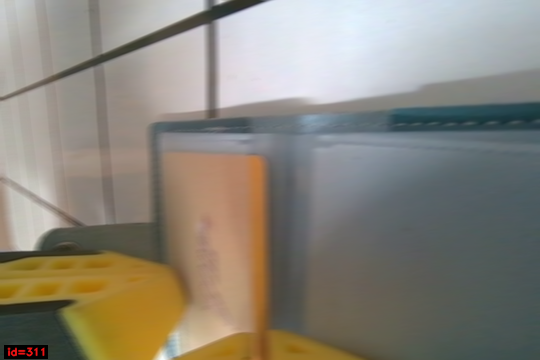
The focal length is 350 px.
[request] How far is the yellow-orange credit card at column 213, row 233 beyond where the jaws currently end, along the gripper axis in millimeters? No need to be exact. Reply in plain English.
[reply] Only counting the approach direction, the yellow-orange credit card at column 213, row 233 is forward of the fingertip plane by 24 millimeters.
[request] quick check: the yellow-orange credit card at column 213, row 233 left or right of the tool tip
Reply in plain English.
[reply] For alignment with the yellow-orange credit card at column 213, row 233, the direction of travel is left.
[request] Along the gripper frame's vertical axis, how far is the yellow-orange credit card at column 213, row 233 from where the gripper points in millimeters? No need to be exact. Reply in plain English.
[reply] Measured in the wrist cam image, the yellow-orange credit card at column 213, row 233's vertical distance from the end effector's aim line is 21 millimeters up.
